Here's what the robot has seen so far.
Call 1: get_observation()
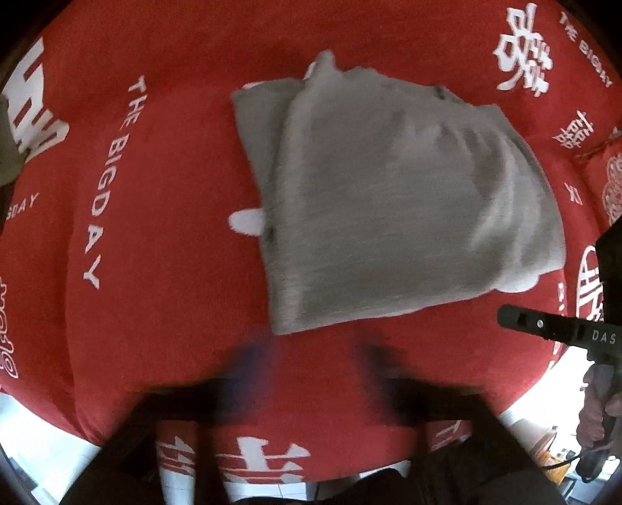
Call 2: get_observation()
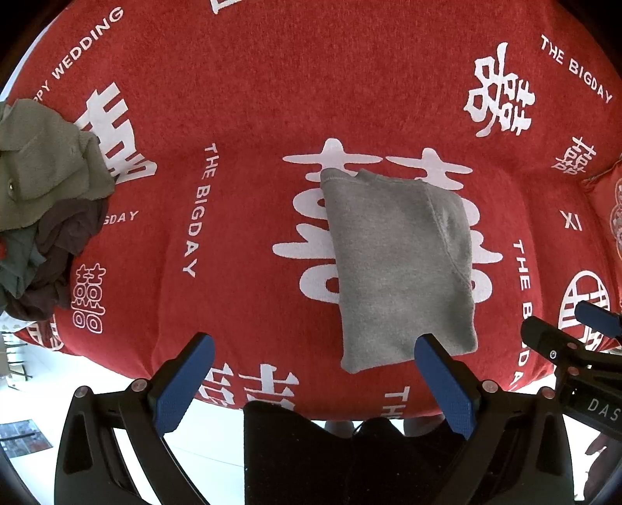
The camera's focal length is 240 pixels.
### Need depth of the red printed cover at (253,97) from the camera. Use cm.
approximately 32.8 cm

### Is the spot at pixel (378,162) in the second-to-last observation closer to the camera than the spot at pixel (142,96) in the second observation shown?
yes

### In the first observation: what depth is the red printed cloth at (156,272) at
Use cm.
approximately 17.5 cm

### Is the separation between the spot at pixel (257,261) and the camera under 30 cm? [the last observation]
no

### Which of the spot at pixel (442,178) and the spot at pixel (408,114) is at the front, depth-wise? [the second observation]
the spot at pixel (408,114)

